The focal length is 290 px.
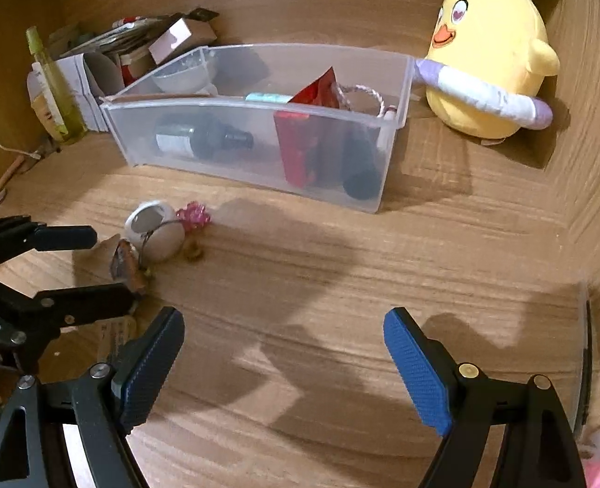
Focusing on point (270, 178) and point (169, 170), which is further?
point (169, 170)

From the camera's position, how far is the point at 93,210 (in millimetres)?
223

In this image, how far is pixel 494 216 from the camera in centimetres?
18.7

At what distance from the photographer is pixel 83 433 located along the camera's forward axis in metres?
0.041

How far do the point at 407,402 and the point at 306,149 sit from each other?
15.4 centimetres

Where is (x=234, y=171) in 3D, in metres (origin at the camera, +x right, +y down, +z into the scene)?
(-0.051, -0.057, 0.217)

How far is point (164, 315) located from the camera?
0.325 ft

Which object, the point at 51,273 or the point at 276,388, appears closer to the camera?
the point at 276,388

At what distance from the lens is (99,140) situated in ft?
1.052

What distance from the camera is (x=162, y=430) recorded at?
0.112 metres

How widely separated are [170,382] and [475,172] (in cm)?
28.1

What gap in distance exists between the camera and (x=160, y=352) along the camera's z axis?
0.278 feet

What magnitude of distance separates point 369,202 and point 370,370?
108 mm

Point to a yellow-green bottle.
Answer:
(54,85)

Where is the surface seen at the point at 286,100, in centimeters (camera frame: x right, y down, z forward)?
(-1.3, -15.4, 28.3)

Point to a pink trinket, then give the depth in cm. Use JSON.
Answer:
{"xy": [193, 216], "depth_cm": 19.7}

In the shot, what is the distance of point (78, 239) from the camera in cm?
17.4

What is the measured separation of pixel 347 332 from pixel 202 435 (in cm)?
9.2
